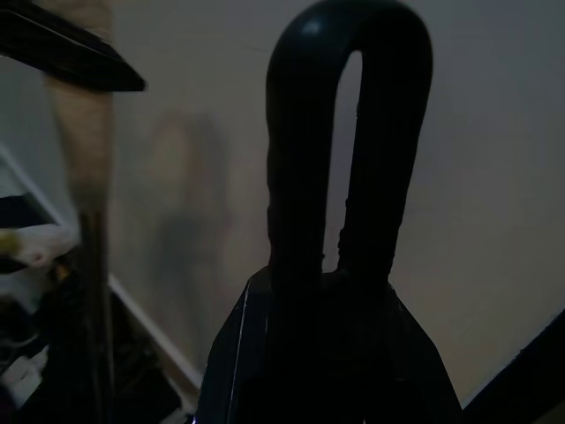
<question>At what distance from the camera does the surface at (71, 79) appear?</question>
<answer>I'd say 18.3 cm.</answer>
